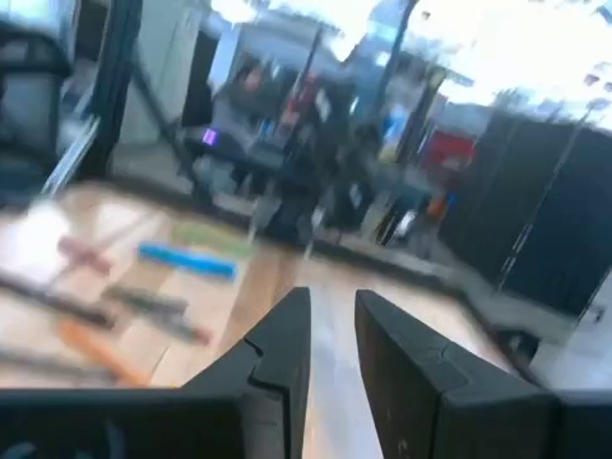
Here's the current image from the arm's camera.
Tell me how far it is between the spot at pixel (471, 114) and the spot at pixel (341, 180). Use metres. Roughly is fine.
3.8 metres
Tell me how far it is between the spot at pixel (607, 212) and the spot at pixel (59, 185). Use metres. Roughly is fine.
4.0 metres
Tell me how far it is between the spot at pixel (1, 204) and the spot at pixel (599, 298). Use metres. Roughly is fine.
4.9 metres
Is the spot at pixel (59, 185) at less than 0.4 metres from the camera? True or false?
False
